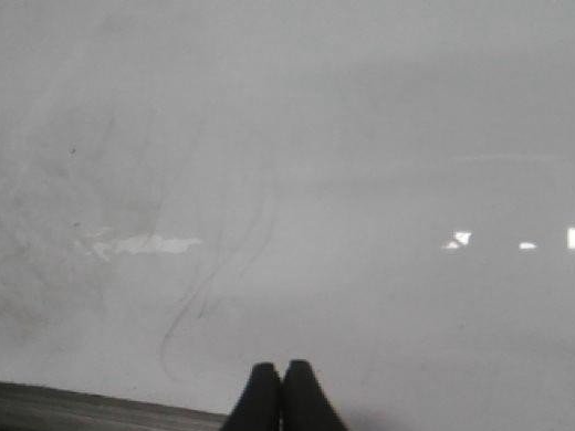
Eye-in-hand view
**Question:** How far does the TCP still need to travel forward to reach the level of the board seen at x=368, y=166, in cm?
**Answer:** Roughly 7.1 centimetres.

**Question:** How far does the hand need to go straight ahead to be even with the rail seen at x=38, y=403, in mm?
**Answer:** That'd be 97 millimetres.

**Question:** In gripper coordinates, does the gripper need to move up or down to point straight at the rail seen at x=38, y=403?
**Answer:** It's down.

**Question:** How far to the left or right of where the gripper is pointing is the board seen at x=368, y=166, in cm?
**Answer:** From here, 2.7 centimetres right.

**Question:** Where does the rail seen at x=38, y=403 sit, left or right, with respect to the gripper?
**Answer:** Hmm, left.

